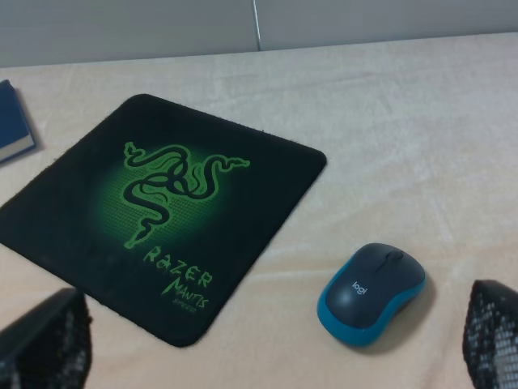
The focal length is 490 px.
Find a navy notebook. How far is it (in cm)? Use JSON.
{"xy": [17, 141], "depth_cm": 59.5}
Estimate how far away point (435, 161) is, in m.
0.50
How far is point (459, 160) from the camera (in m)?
0.50
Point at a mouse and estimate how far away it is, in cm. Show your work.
Pixel: (382, 277)
Opposite edges: (331, 333), (405, 253)
Span in the image = √((405 - 331)² + (333 - 253)²) = 109 px
Physical span ≈ 8.9 cm
Distance from the camera = focal length · physical span / span in the image = 490 · 8.9 / 109 = 40.0 cm
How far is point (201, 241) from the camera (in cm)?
46.5
